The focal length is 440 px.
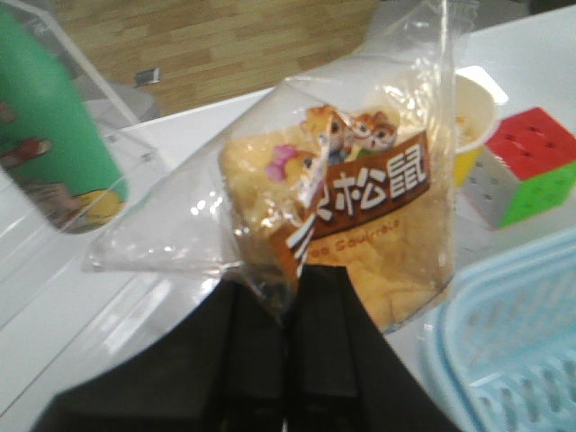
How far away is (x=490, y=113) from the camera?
0.396 m

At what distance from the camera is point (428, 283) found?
0.476ft

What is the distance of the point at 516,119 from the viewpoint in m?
0.502

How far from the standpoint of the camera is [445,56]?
14.2 centimetres

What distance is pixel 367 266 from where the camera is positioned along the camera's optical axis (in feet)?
0.431

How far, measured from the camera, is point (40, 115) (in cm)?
26.2

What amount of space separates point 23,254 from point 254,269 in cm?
58.4

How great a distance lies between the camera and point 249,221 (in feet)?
0.327

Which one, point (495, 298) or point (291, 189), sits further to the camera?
point (495, 298)

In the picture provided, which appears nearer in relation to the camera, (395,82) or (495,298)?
(395,82)

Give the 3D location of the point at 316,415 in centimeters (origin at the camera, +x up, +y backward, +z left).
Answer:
(-3.6, -7.2, -0.4)

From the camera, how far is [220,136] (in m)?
0.127

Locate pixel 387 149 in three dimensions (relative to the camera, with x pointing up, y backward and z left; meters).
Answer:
(0.013, -0.124, -0.028)

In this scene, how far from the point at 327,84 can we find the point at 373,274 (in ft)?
0.197

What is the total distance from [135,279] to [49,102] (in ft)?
1.009

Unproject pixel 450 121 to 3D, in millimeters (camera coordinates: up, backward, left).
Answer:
(24, -144, -52)

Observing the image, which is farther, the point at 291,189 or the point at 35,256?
the point at 35,256

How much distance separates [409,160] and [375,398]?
0.075 meters

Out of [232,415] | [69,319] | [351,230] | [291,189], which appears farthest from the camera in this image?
[69,319]

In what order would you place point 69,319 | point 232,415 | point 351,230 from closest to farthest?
1. point 232,415
2. point 351,230
3. point 69,319

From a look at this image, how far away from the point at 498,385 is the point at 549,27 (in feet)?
2.030

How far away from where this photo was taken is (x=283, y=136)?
0.114 meters
